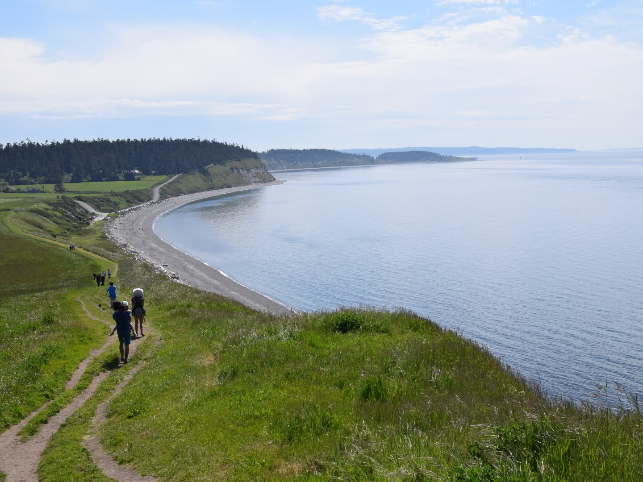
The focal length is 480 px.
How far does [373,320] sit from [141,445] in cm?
1112

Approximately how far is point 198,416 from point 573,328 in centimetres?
3671

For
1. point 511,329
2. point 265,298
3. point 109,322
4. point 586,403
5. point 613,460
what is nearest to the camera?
point 613,460

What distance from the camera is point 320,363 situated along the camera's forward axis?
13760mm

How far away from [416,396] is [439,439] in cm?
303

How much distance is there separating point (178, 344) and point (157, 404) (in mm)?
6454

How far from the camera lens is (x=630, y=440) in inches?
289

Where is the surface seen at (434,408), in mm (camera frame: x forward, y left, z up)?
(10116, -2388, -3528)

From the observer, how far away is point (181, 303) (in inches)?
1159

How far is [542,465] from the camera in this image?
6261 mm

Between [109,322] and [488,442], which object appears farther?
[109,322]

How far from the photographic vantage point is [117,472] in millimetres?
9071

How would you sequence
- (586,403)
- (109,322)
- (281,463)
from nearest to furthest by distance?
1. (281,463)
2. (586,403)
3. (109,322)

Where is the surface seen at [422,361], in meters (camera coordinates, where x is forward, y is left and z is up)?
(13.96, -2.93, -3.52)

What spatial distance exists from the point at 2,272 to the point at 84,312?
27.7 meters

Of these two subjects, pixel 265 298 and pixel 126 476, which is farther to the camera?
pixel 265 298

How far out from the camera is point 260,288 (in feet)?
197

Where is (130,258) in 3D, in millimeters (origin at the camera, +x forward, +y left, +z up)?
(71217, 27994, -2544)

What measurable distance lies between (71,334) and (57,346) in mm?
2094

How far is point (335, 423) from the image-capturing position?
376 inches

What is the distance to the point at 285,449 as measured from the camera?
8.80 meters

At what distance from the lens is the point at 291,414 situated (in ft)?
32.9

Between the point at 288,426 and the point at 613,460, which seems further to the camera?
the point at 288,426
